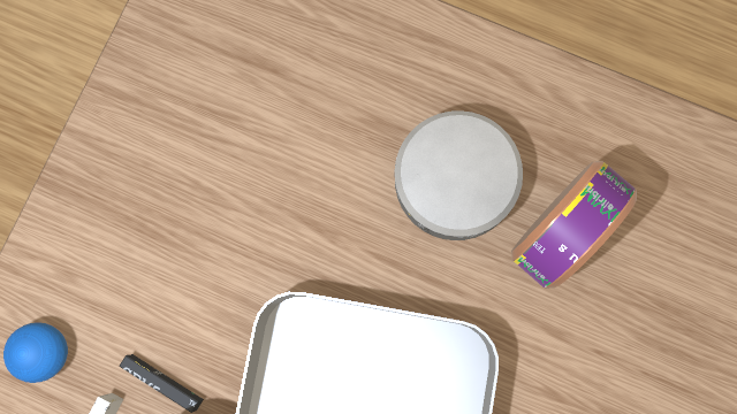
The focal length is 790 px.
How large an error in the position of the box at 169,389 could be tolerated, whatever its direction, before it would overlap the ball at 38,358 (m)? 0.036 m.
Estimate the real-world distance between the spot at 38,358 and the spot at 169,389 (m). 0.086 m.
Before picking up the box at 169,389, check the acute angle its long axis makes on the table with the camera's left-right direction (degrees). 31 deg.
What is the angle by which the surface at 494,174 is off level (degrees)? 0 deg.
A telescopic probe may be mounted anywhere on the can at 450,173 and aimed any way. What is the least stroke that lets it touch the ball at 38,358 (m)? 0.245 m.
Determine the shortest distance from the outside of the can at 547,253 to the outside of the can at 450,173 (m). 0.017 m.
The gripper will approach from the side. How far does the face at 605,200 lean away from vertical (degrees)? 70 deg.
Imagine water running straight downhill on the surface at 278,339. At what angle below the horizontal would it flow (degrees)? 0 deg.
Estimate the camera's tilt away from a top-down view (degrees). 9 deg.
